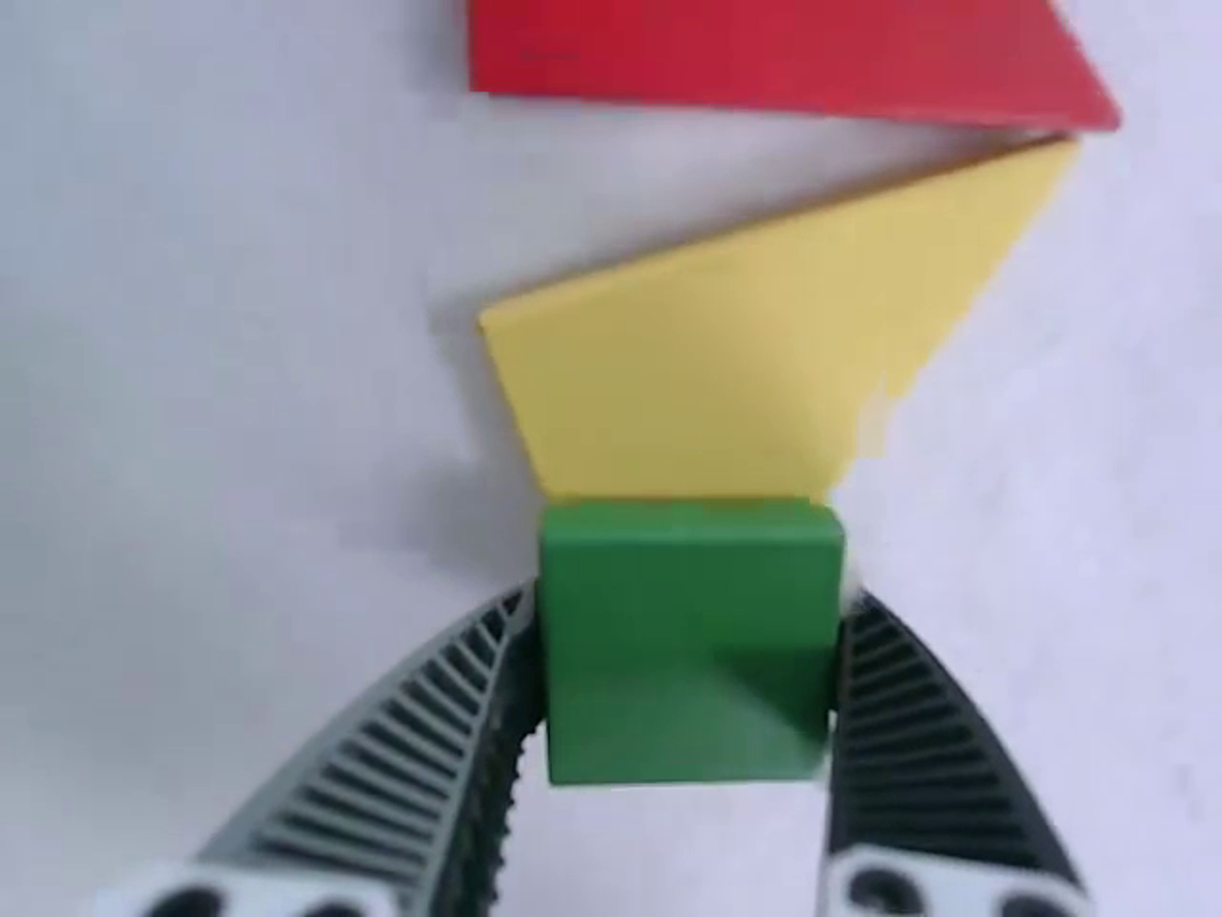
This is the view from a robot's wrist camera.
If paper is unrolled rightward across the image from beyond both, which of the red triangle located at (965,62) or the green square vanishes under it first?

the green square

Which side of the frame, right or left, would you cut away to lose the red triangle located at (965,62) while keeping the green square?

right

